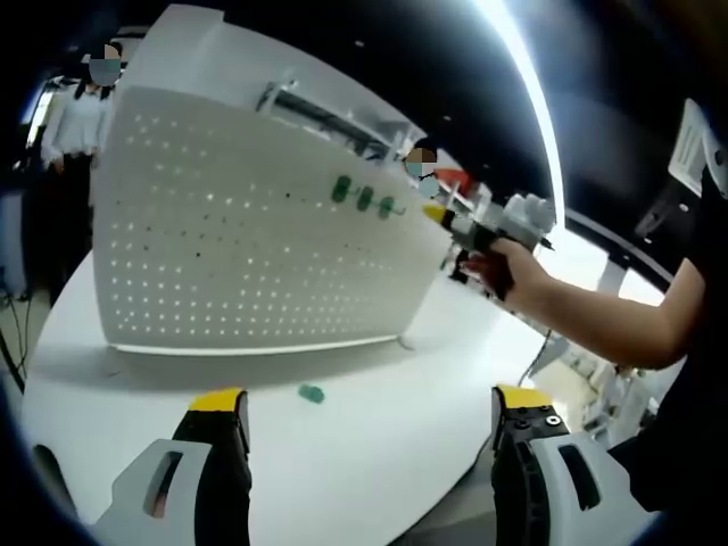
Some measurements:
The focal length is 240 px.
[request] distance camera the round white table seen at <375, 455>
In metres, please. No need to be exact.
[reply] Roughly 0.29 m
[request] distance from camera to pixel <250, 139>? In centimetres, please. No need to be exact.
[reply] Roughly 23 cm
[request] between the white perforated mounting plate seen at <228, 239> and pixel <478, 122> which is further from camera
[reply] Pixel <478, 122>
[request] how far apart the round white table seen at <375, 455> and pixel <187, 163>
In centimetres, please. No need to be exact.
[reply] Roughly 47 cm
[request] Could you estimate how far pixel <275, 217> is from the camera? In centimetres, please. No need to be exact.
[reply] Roughly 31 cm
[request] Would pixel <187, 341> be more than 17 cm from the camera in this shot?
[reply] Yes
